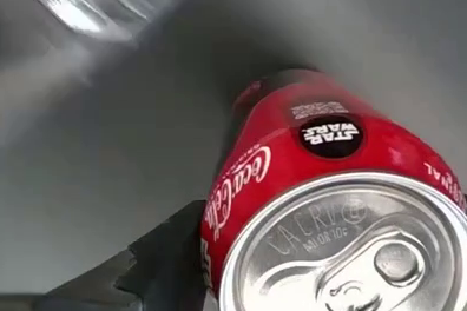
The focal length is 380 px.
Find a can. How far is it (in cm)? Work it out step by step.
Pixel: (341, 246)
Edge pixels: (204, 216), (466, 216)
Size in the image = 466 − 204 = 262 px
Real size ≈ 5.4 cm
Distance = focal length × real size / size in the image = 380 × 5.4 / 262 = 7.8 cm
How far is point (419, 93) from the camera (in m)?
0.20
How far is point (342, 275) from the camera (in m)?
0.08
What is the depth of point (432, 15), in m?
0.19
